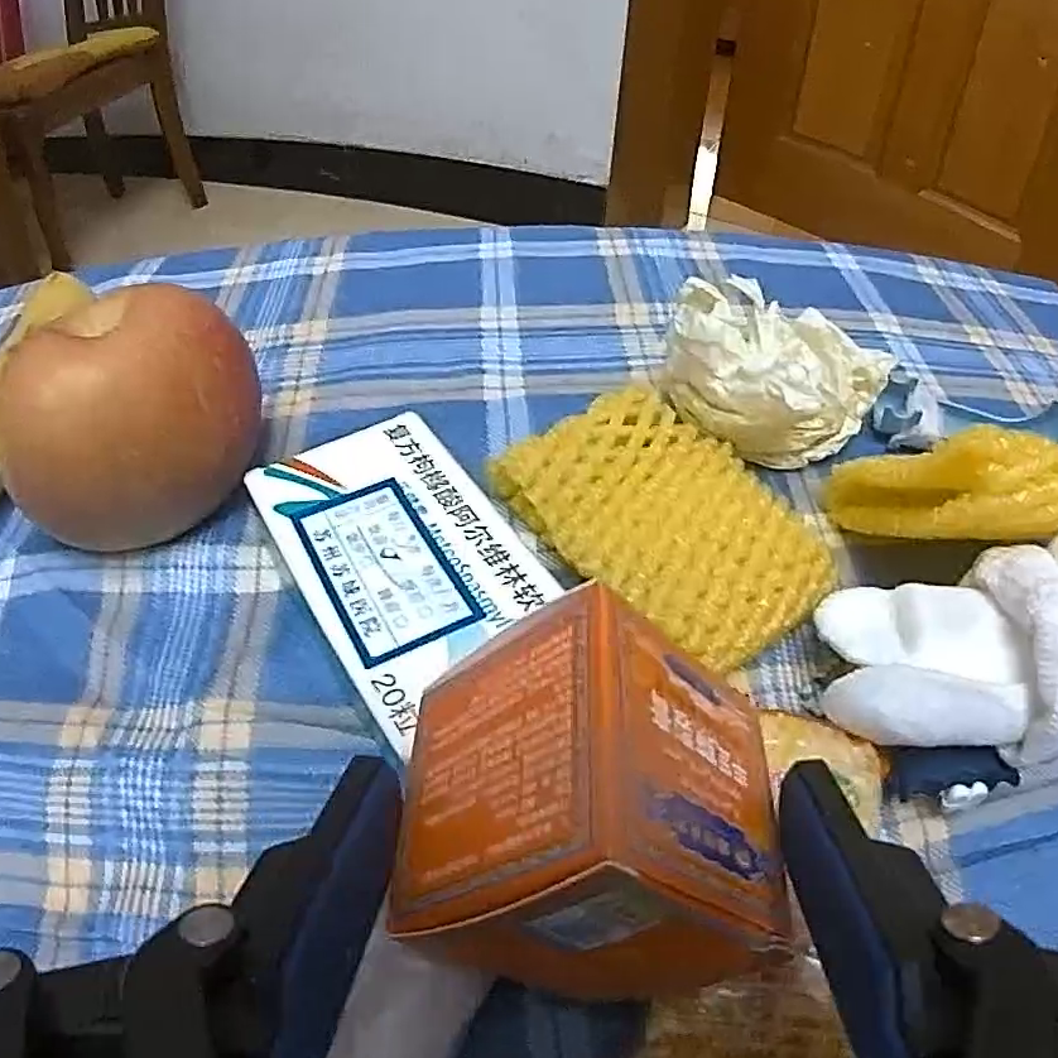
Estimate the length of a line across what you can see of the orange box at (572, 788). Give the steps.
True size: about 5.6 cm
Edges: (411, 764), (772, 818)
Size in pixels = sqrt((772 - 411)^2 + (818 - 764)^2) = 365 px
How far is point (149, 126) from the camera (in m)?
1.404
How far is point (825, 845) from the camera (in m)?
0.095
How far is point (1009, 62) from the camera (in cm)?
103.1
